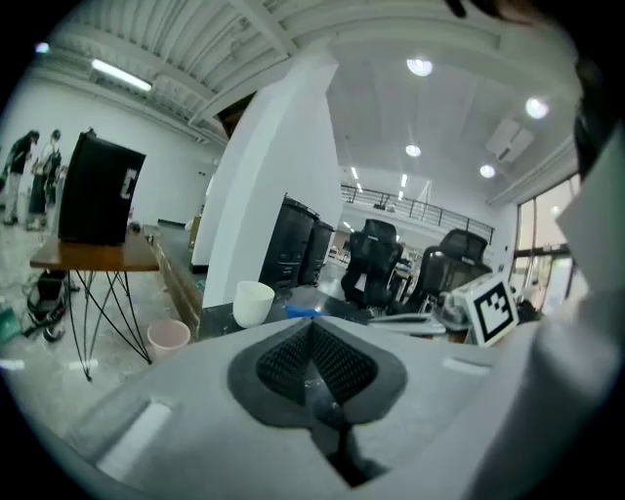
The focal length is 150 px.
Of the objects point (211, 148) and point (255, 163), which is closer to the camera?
point (255, 163)

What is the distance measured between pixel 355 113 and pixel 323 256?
490.8 cm

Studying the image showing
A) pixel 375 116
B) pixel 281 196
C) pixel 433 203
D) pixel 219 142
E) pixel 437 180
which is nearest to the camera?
pixel 281 196

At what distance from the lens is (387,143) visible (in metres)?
4.519

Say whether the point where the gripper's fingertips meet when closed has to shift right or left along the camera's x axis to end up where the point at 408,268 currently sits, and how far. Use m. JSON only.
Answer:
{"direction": "right", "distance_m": 1.742}

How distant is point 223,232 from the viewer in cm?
74.1

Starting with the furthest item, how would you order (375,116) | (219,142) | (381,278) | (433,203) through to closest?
(433,203) → (375,116) → (219,142) → (381,278)

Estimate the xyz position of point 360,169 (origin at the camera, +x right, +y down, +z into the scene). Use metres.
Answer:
(2.182, -3.504, 5.988)

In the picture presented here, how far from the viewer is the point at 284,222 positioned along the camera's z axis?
1210mm

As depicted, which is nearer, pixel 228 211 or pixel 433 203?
pixel 228 211

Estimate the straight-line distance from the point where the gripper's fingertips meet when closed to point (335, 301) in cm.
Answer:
53.6

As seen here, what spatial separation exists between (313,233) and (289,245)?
2.233ft

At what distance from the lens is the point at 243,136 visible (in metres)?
1.226

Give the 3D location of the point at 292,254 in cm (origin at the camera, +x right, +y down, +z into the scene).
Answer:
(-18.6, 6.6, 138.7)

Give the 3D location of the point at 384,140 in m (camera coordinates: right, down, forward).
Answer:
(2.673, -3.985, 4.436)

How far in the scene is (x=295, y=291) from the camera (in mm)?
565

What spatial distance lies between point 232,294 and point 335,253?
5206mm

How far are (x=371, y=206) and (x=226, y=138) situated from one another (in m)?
6.020

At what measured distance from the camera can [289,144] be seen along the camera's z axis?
2.474 ft

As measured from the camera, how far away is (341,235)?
6.213 meters

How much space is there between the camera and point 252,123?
1186 millimetres

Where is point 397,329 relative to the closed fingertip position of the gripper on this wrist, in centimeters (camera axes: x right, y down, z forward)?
(9.1, 4.1, 3.3)

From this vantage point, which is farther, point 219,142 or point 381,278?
point 219,142

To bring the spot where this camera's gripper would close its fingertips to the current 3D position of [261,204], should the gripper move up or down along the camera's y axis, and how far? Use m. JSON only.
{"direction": "up", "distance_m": 0.281}

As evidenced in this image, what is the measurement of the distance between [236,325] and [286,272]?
1.125 metres

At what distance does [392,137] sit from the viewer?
165.52 inches

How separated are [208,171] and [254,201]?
4.082m
